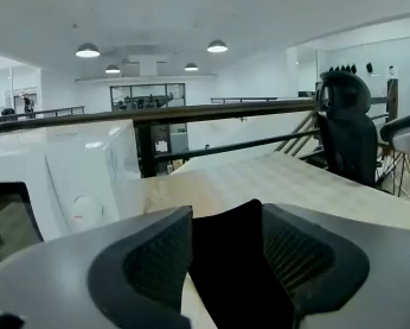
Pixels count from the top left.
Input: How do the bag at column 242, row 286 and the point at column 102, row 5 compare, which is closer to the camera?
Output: bag at column 242, row 286
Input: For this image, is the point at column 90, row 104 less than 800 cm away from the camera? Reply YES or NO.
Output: YES.
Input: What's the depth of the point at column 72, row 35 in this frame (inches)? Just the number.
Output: 129.2
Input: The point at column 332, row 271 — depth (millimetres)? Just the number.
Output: 56
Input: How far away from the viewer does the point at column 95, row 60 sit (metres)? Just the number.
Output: 4.885
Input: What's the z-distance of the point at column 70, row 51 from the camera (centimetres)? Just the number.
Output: 396.0
